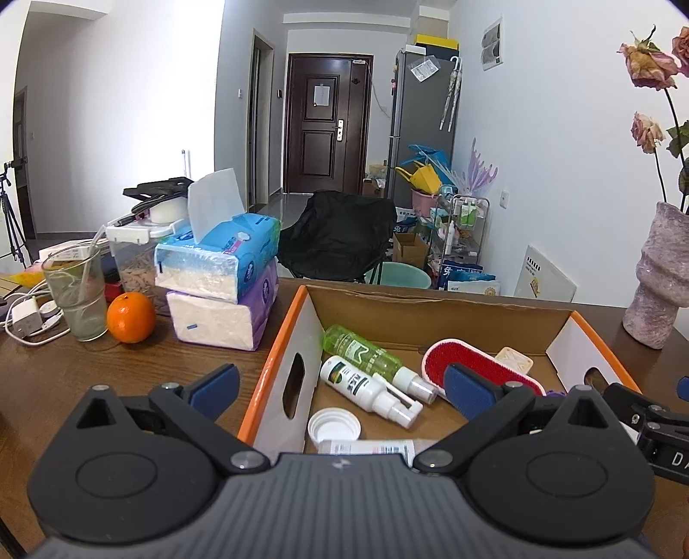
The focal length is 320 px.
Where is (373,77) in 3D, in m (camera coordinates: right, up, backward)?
(0.410, 2.855, -3.710)

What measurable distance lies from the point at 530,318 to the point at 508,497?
0.342 m

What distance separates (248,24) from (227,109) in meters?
1.011

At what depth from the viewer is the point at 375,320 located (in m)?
0.344

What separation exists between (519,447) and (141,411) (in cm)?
10.4

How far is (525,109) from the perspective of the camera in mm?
1280

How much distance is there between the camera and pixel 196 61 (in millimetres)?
1891

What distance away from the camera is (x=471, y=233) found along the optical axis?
183.7 centimetres

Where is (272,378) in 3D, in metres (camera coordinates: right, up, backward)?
(-0.049, -0.064, -0.214)

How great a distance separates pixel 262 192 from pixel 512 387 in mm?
3895

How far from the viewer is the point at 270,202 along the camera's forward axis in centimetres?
394.0

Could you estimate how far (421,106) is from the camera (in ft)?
8.031

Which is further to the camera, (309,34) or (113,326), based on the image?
(309,34)

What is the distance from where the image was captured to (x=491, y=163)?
69.26 inches

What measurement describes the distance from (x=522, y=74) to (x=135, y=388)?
1958 millimetres

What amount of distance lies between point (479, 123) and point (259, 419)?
7.778 feet

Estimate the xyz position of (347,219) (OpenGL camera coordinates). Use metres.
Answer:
(0.024, 0.337, -1.599)

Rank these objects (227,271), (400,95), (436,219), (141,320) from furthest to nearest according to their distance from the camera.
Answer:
1. (400,95)
2. (436,219)
3. (141,320)
4. (227,271)

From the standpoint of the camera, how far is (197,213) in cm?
28.0

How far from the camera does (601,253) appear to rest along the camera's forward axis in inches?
32.00

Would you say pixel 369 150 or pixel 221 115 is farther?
pixel 369 150

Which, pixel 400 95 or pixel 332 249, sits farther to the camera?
pixel 400 95

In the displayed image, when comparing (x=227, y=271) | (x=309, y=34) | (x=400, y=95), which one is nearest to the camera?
(x=227, y=271)
